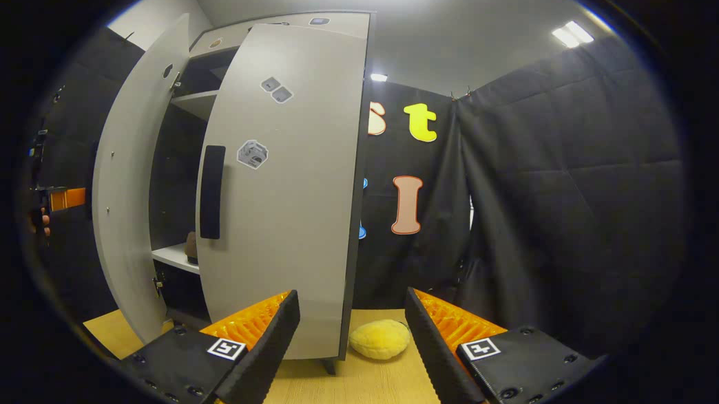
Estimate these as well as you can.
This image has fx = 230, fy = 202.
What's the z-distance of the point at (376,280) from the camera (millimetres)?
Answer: 1042
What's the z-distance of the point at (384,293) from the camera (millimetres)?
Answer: 1054
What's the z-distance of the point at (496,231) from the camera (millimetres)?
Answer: 822
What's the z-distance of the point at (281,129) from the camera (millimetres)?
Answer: 290
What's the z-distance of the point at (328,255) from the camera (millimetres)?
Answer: 338
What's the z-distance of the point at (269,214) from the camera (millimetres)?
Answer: 293
